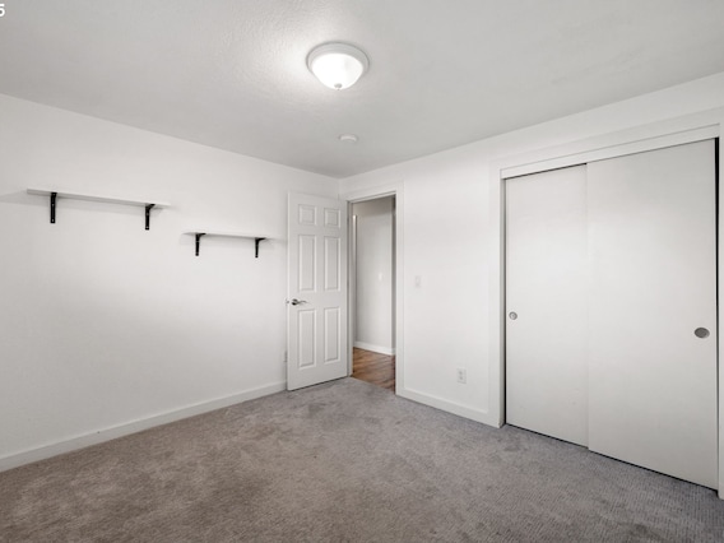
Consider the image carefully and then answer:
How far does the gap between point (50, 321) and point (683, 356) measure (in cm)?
424

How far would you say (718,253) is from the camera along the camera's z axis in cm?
203

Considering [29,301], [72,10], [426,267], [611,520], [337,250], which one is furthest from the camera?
[337,250]

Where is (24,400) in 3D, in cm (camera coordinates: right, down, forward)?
(-230, 88, 224)

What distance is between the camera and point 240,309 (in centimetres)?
337

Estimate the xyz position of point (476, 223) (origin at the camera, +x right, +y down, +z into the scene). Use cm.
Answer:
(101, -43, 303)

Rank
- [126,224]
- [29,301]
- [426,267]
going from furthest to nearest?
[426,267], [126,224], [29,301]

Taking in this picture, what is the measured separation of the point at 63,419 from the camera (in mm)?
2381

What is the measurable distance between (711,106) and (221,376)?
414cm

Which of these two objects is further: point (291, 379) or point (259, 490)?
point (291, 379)

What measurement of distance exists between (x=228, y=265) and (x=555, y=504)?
3086 millimetres

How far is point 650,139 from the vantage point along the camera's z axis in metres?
2.23

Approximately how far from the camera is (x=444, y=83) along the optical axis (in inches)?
82.3

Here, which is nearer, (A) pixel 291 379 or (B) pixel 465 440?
(B) pixel 465 440

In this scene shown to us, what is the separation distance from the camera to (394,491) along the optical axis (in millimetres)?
2000

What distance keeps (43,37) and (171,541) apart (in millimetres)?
2566

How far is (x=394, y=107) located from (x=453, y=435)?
2.54m

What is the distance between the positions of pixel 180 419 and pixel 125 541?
55.6 inches

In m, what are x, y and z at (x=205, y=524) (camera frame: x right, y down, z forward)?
(-0.81, 1.30, 1.71)

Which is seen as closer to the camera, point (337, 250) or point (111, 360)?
point (111, 360)

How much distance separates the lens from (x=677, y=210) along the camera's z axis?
2.17 metres

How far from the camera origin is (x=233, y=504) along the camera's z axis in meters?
1.88

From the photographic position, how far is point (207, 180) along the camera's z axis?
3146 millimetres
